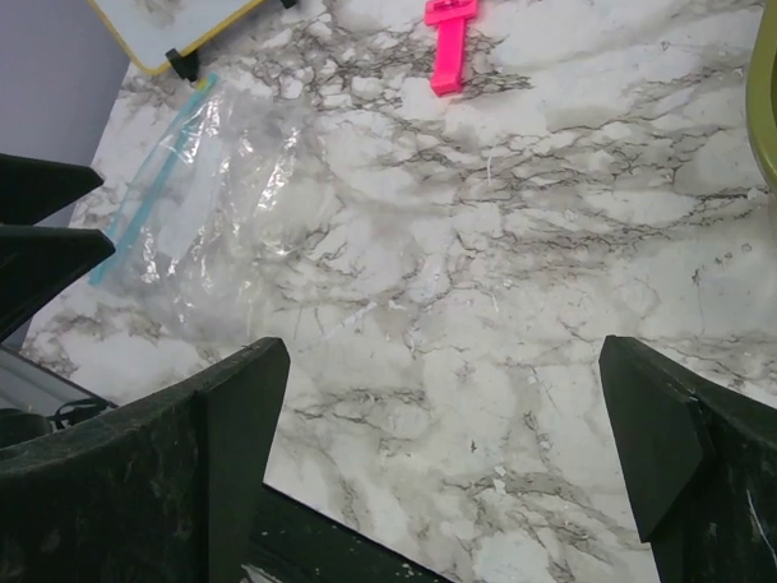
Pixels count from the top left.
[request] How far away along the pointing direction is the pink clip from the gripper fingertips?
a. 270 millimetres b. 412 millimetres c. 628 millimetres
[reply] b. 412 millimetres
